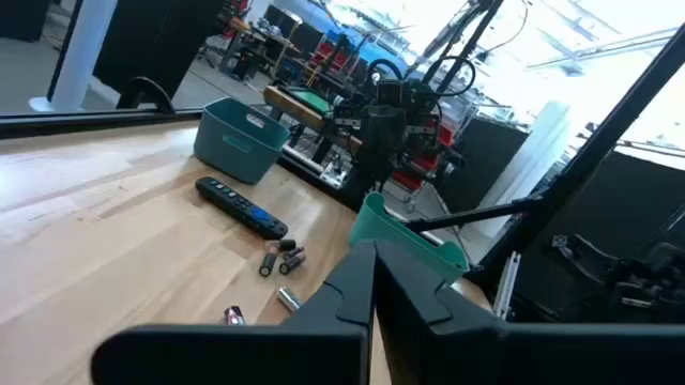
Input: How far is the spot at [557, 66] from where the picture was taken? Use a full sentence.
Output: The camera is separated from the spot at [557, 66] by 4.34 m.
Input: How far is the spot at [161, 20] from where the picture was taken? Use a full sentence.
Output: The camera is separated from the spot at [161, 20] by 2.61 m.
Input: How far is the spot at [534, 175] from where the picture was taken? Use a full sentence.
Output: The camera is separated from the spot at [534, 175] by 4.07 m.
